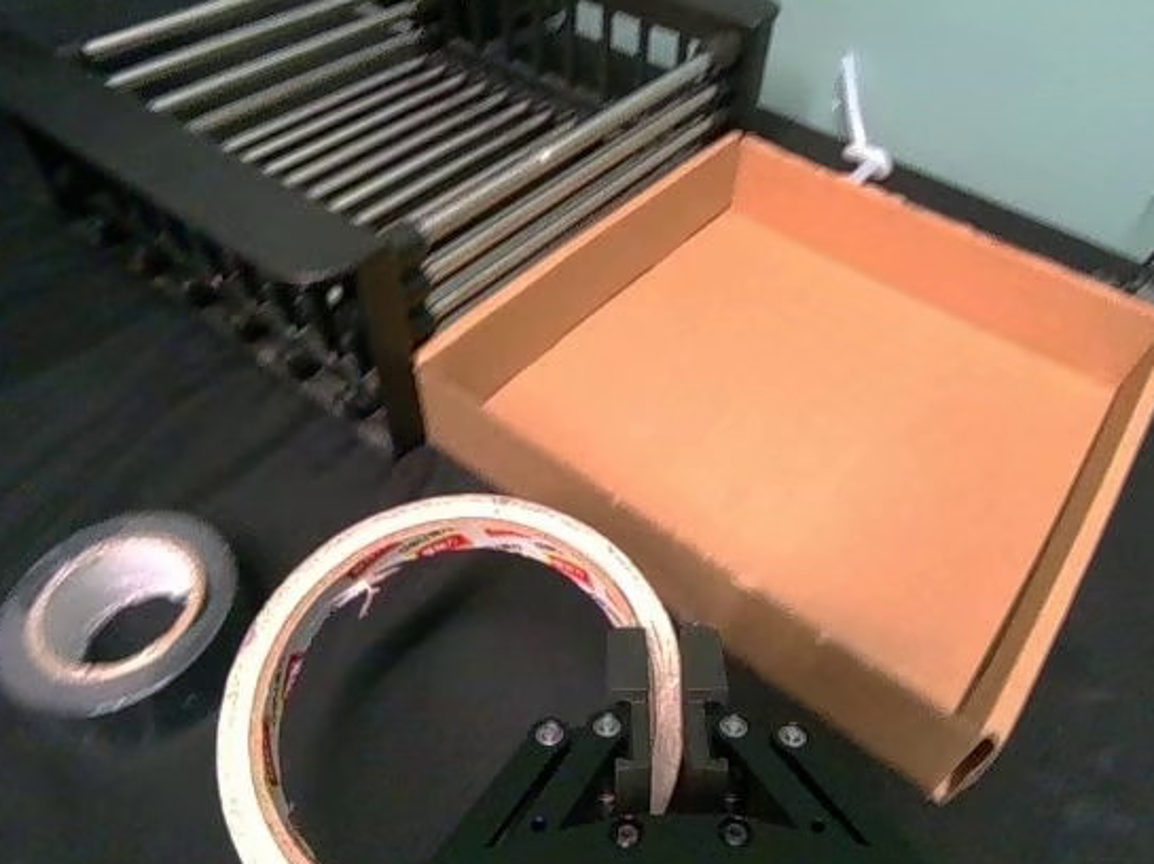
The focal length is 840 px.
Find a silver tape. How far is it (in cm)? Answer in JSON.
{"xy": [128, 562], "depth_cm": 23.8}
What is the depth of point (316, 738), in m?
0.22
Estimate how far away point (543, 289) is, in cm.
30.7
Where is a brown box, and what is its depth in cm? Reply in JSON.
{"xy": [852, 420], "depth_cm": 31.2}
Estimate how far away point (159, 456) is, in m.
0.29
